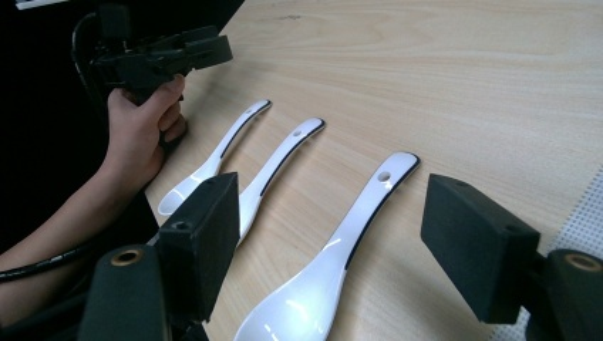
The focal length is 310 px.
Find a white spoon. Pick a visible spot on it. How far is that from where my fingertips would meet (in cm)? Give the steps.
Where the fingertips would meet: pixel (325, 188), depth ≈ 11.2 cm
White spoon: pixel (168, 201), depth ≈ 26.1 cm
Forward = object depth − fingertip depth = 26.1 − 11.2 = 14.9 cm
Right of the fingertips ≈ -12.1 cm
Down from the fingertips ≈ 1.9 cm
Distance = √(forward² + right² + down²) = √(14.9² + (-12.1)² + 1.9²) = 19.3 cm
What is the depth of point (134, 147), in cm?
31.5
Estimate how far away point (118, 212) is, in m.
0.341
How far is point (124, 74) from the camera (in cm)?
28.4
